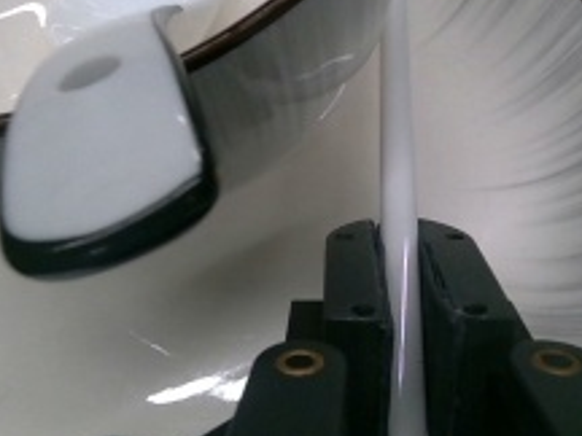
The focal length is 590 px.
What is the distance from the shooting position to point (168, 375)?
0.12 metres

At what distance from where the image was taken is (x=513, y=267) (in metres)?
0.12

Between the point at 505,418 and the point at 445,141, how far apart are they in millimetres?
79

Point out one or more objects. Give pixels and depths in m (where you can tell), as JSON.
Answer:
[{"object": "white spoon", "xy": [106, 157], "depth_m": 0.048}, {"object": "chopstick", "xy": [400, 184]}, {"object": "ribbed plate", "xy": [559, 157], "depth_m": 0.119}]

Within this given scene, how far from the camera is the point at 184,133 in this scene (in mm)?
47

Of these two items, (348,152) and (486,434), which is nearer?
(486,434)

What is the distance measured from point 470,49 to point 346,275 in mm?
82

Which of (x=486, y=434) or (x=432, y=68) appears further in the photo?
(x=432, y=68)

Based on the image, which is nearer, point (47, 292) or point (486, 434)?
point (486, 434)

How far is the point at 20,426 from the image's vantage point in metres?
0.12

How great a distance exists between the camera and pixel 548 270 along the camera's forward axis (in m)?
0.11

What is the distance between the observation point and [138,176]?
4.6 cm

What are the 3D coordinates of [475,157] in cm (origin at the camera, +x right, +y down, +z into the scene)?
(4.2, -1.4, 13.2)

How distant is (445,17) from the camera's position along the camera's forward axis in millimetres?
146

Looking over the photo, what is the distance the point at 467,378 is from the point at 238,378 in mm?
58

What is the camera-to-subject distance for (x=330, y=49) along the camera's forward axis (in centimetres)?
8.5

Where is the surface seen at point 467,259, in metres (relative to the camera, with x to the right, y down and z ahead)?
(0.027, 0.006, 0.088)

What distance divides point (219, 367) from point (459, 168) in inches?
2.71
